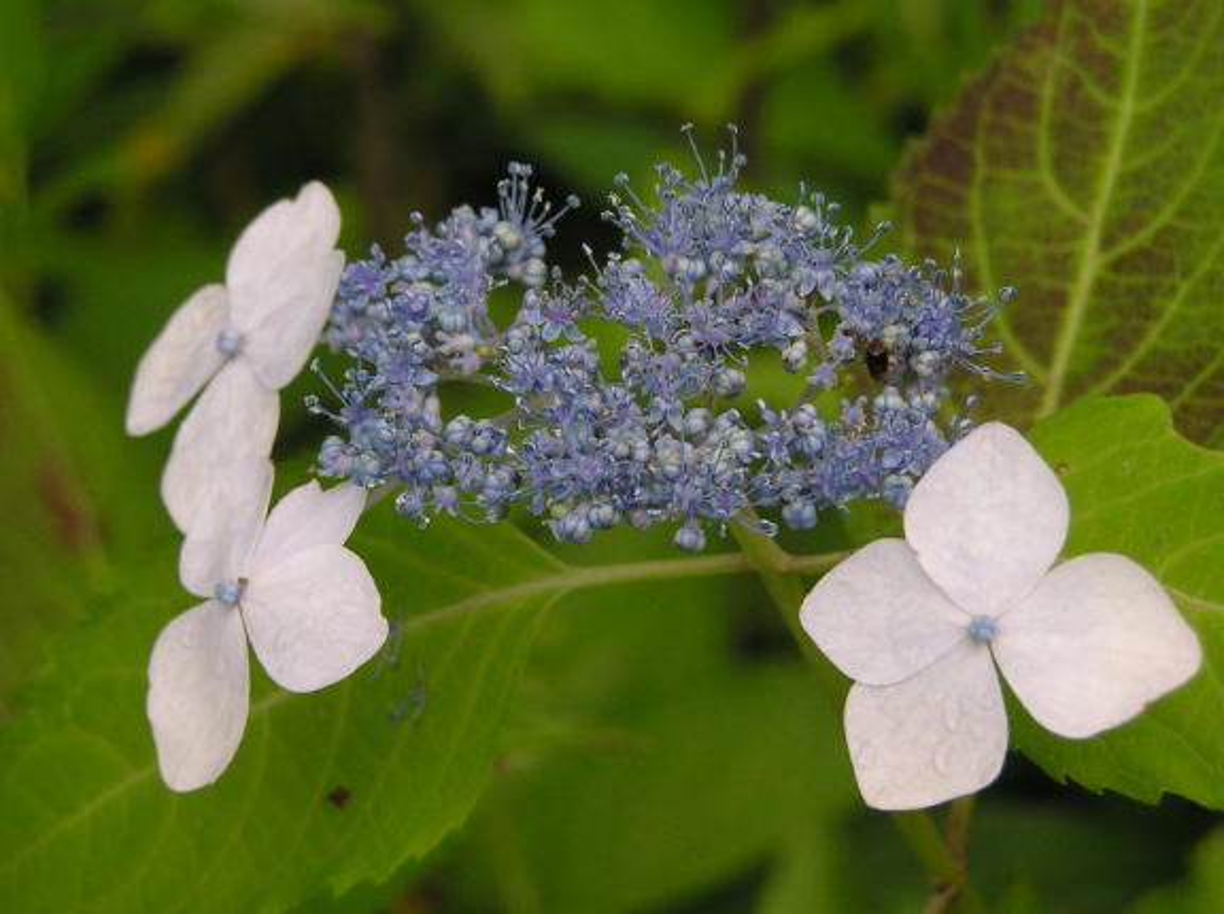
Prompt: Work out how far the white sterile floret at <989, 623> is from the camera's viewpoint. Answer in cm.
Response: It's 19.0 cm away.

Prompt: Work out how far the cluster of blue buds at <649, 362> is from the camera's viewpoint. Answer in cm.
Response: It's 20.2 cm away.

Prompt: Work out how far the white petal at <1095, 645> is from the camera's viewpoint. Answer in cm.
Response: It's 18.7 cm away.

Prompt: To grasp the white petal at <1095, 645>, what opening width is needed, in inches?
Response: Something like 0.6 in.

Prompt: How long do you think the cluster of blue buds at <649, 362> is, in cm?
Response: Probably 6.0 cm.

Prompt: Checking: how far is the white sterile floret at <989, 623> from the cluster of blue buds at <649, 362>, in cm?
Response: About 3.7 cm, straight-line.

